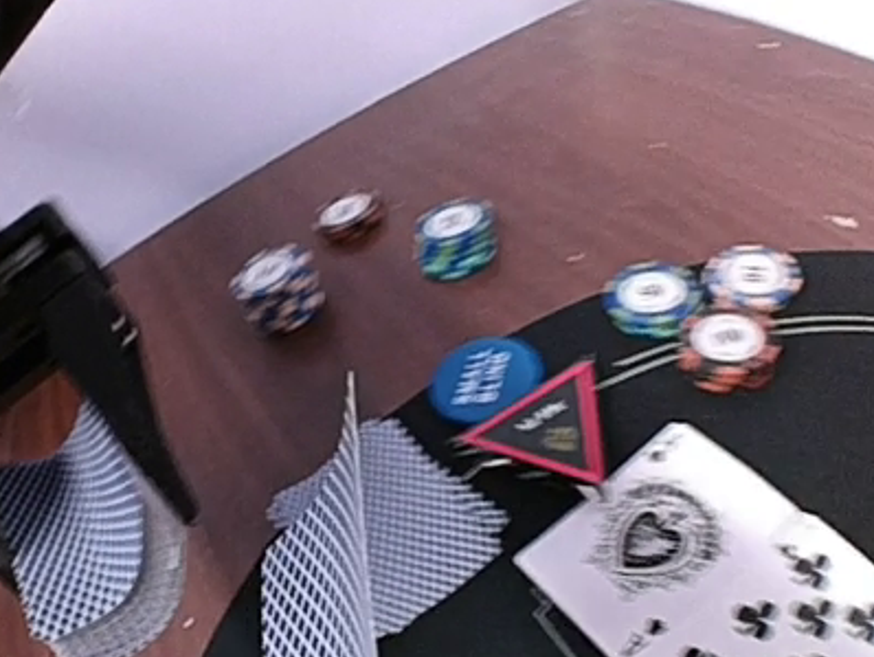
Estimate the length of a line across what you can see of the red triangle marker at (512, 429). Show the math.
Real span: about 5.5 cm
Edges: (463, 435), (601, 421)
Apparent span = sqrt((601 - 463)^2 + (435 - 421)^2) = 139 px
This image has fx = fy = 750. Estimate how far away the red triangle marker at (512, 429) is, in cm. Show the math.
Distance = focal length * real span / apparent span = 750 * 5.5 / 139 = 29.7 cm
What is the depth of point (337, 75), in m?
0.596
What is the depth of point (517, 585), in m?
0.255
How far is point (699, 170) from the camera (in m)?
0.378
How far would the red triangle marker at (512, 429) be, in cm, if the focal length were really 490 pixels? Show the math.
Distance = focal length * real span / apparent span = 490 * 5.5 / 139 = 19.4 cm
